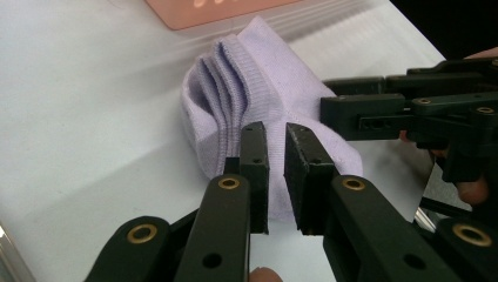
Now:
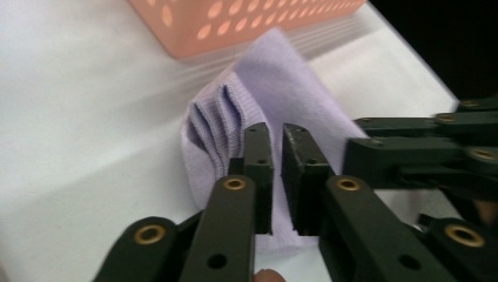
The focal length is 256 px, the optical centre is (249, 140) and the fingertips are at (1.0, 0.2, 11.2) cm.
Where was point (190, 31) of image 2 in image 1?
[185, 2]
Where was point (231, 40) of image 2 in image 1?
[229, 12]
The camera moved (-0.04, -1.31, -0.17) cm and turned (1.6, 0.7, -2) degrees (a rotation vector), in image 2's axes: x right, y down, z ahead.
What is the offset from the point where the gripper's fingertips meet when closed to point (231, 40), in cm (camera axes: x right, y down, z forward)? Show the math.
Same point in image 1: (229, 12)
Lens distortion: small
Without the rotation = (229, 12) rotated by (-1.6, -0.7, 2) degrees = (230, 20)
Disparity in y = 20 - 40 = -20 px
Pixels from centre = 20 - 140 = -120 px
Depth = (focal length * move down - pixels from centre * move ahead) / disparity = (256 * (-1.31) - (-120) * (-0.17)) / (-20) = (-335.36 - 20.4) / (-20) = -355.76 / (-20) = 17.8 cm
Right of the camera = (x - centre x) * depth / focal length = (231 - 249) * 17.8 / 256 = -1.3 cm
Down from the camera = (y - centre y) * depth / focal length = (40 - 140) * 17.8 / 256 = -7.0 cm
Offset = (right, down, depth) - fingertips = (-1.3, -7.0, 17.8) - (1.0, 0.2, 11.2) = (-2.3, -7.2, 6.6) cm
Would closing now pinch that exact spot? no
